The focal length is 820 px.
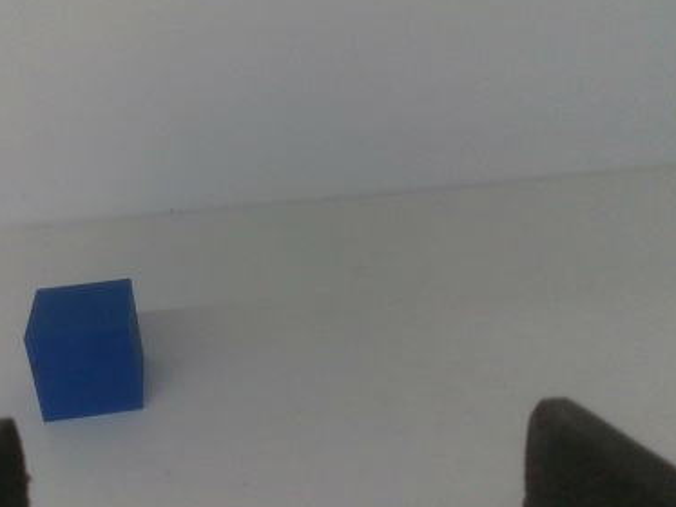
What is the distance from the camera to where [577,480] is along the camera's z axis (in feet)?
0.34

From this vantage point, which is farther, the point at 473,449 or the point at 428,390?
the point at 428,390

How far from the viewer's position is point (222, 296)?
0.52 m

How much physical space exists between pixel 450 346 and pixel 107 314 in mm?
187

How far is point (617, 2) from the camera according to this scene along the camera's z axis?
602 mm

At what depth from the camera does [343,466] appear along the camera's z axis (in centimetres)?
37.2

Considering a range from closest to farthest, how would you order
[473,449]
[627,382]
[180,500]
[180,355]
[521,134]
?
[180,500] < [473,449] < [627,382] < [180,355] < [521,134]

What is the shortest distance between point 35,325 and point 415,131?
0.34 meters

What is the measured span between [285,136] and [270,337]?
19.9 centimetres

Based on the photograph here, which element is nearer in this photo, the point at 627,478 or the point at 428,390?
the point at 627,478

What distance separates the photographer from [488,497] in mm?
350

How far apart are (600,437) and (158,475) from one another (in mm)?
300

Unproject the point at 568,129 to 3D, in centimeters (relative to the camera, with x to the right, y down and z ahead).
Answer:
(17.3, -9.4, 64.1)

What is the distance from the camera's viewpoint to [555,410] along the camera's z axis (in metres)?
0.11

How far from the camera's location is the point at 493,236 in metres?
0.58

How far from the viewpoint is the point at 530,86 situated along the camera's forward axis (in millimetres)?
622

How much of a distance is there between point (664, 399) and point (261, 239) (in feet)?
0.96

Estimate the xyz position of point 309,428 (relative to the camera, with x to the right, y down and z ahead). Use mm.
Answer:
(-14, 85, 398)

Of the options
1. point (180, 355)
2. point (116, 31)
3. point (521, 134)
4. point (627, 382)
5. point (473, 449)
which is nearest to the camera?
point (473, 449)

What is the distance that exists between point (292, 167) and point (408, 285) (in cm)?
15.9

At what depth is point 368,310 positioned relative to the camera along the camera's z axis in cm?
49.7

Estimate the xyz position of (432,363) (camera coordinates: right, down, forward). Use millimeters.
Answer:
(50, 59, 444)

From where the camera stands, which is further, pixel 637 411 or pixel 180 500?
pixel 637 411
